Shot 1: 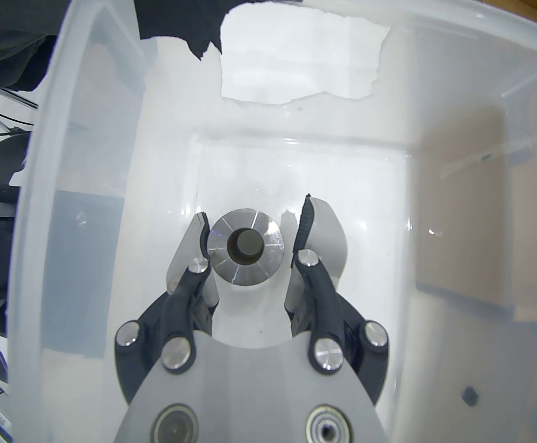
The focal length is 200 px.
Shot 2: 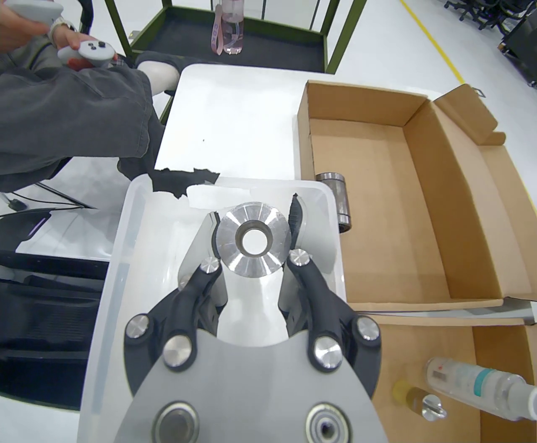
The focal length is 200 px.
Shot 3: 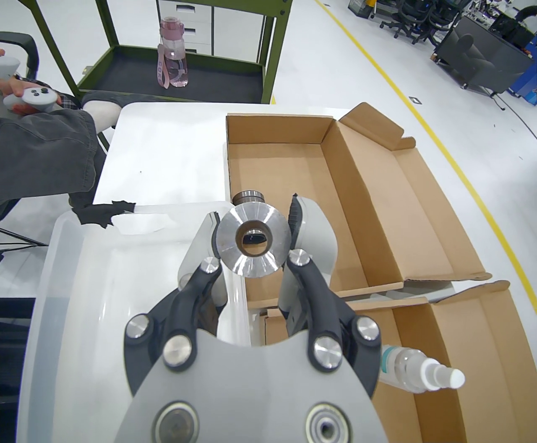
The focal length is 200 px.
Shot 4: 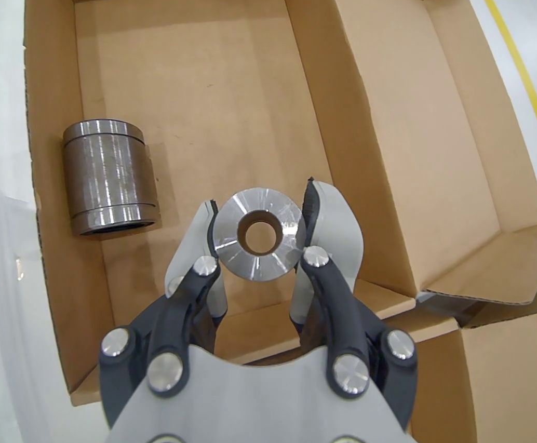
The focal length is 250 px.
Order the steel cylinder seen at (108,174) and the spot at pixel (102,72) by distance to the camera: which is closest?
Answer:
the steel cylinder seen at (108,174)
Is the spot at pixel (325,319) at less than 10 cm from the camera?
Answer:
yes
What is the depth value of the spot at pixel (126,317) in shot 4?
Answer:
19.3 cm
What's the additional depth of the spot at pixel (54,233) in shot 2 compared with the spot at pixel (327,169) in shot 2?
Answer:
14.8 cm
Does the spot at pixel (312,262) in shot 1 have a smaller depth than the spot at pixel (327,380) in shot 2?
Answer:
no
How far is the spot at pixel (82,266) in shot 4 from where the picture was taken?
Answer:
16.1 cm
